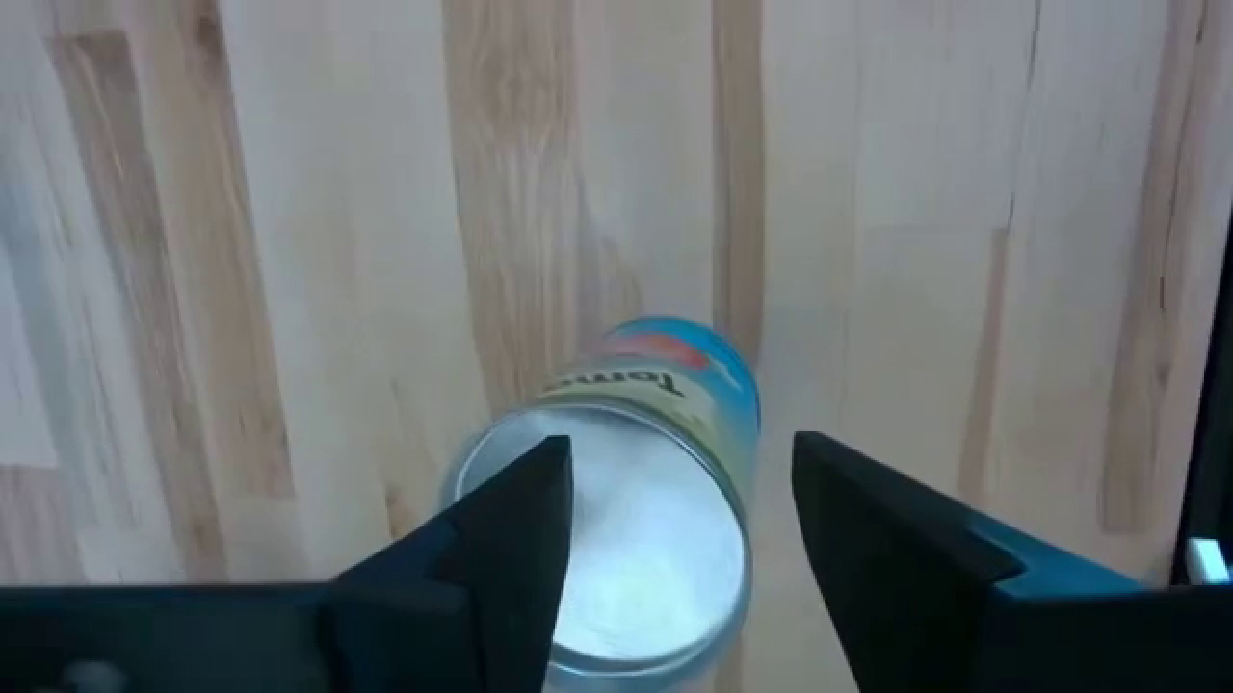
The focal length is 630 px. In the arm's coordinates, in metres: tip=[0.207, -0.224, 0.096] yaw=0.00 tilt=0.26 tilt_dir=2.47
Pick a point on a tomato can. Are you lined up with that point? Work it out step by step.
Tomato can: at (627, 509)
Going straight down, the gripper lands at: (686, 442)
Gap right in the image ≈ -0.011 m
Gap up in the image ≈ -0.013 m
Image right, in the arm's axes = (cos(yaw), sin(yaw)) = (cos(0.00), sin(0.00)) = (1.000, 0.000)
Image up, in the arm's axes = (-sin(yaw), cos(yaw)) = (0.000, 1.000)
Move = gap right × image right + gap up × image up = -0.011 × (1.000, 0.000) + (-0.013) × (0.000, 1.000) = (-0.011, -0.013) m
Target = tip + move = (0.207, -0.224) + (-0.011, -0.013) = (0.196, -0.237) m
Distance to move = √((-0.011)² + (-0.013)²) = 0.017 m
Lined up (within 0.02 m)? 0.017 < 0.02, so yes
